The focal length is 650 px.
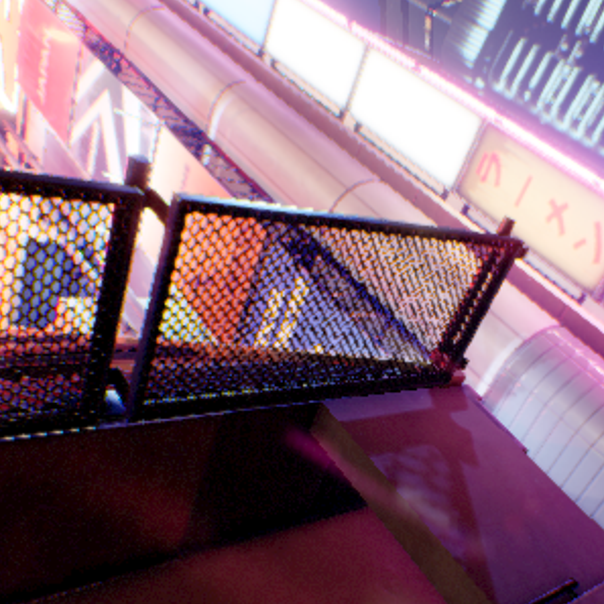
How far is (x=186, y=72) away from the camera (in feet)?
52.5

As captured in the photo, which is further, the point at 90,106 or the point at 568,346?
the point at 90,106

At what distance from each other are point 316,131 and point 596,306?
6.34m

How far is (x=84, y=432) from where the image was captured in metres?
3.29

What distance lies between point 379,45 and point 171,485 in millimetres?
11666

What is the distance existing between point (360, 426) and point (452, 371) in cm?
99

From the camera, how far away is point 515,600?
10.0 ft

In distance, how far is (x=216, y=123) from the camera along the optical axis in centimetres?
1489

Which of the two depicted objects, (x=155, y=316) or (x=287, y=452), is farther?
(x=287, y=452)

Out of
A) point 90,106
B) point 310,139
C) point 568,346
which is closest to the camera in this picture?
point 568,346

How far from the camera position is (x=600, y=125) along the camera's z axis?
63.1 meters

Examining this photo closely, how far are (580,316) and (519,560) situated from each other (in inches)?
244

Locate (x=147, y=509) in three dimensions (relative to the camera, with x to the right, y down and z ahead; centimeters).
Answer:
(-88, 122, 384)

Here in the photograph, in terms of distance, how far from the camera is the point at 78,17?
20385 millimetres

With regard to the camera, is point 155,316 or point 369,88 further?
point 369,88

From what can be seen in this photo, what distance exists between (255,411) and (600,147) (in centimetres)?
6793

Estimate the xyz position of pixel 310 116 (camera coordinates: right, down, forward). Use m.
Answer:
(0.29, -3.51, 13.79)

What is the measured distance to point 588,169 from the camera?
2359 cm

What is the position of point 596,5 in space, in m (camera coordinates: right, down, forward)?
(28.53, -27.94, 64.09)

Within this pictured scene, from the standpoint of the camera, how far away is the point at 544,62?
6863 centimetres

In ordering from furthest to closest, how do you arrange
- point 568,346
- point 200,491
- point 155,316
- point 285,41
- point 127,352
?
point 285,41, point 568,346, point 127,352, point 200,491, point 155,316

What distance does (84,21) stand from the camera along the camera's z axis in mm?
19902

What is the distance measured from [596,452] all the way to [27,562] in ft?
21.5
